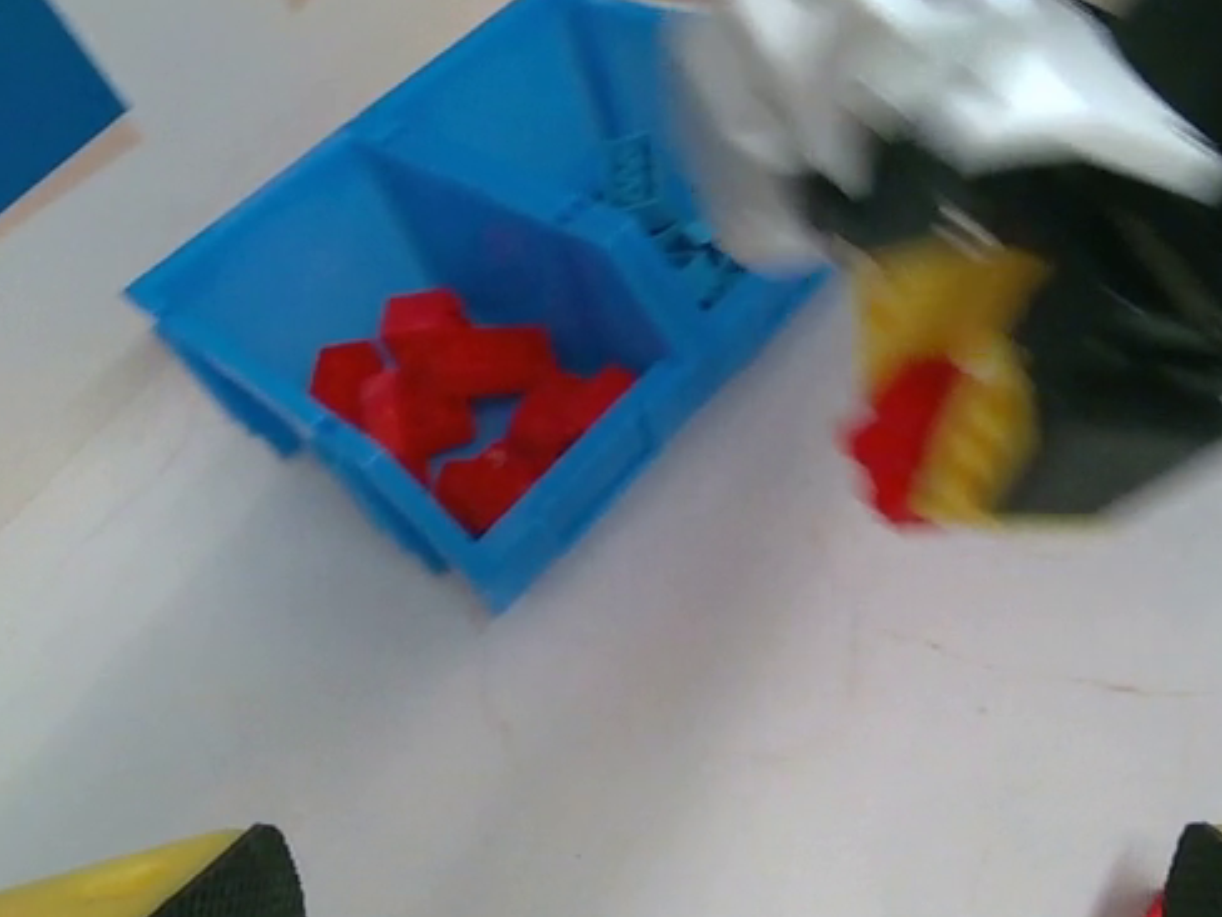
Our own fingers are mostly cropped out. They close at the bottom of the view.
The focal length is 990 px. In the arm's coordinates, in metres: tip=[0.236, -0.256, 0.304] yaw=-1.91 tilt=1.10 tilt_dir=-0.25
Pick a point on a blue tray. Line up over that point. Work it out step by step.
Blue tray: pixel (514, 176)
Where the gripper would land: below the picture
Offset right in the picture ≈ -0.129 m
Offset up in the picture ≈ 0.386 m
Picture right, in the arm's axes = (cos(yaw), sin(yaw)) = (cos(-1.91), sin(-1.91)) = (-0.333, -0.943)
Picture up, in the arm's axes = (-sin(yaw), cos(yaw)) = (0.943, -0.333)
Move = offset right · picture right + offset up · picture up = -0.129 · (-0.333, -0.943) + 0.386 · (0.943, -0.333) = (0.407, -0.007) m
New position = tip + move = (0.236, -0.256) + (0.407, -0.007) = (0.643, -0.263) m
Length of the move = √(0.407² + (-0.007)²) = 0.407 m
Already lined up (within 0.02 m)? 0.407 ≥ 0.02, so no
